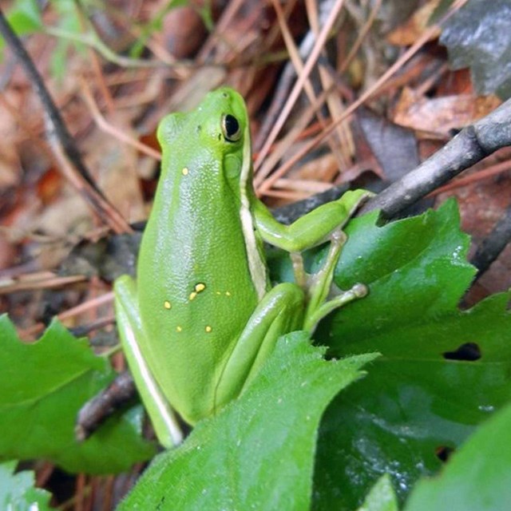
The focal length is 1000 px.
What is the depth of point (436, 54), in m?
0.172
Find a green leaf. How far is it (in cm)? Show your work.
Pixel: (255, 440)
Opposite edges: (118, 509), (372, 356)
Size in pixels = sqrt((372 - 118)^2 + (509 - 356)^2) = 297 px
Actual size: about 3.4 cm
Distance = focal length * actual size / size in pixels = 1000 * 3.4 / 297 = 11.4 cm
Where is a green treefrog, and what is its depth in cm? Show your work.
Pixel: (216, 270)
Opposite edges: (175, 442), (239, 94)
Size in pixels = sqrt((239 - 175)^2 + (442 - 94)^2) = 354 px
Actual size: about 5.2 cm
Distance = focal length * actual size / size in pixels = 1000 * 5.2 / 354 = 14.7 cm
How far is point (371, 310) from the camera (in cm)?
13.4
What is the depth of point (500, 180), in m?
0.152
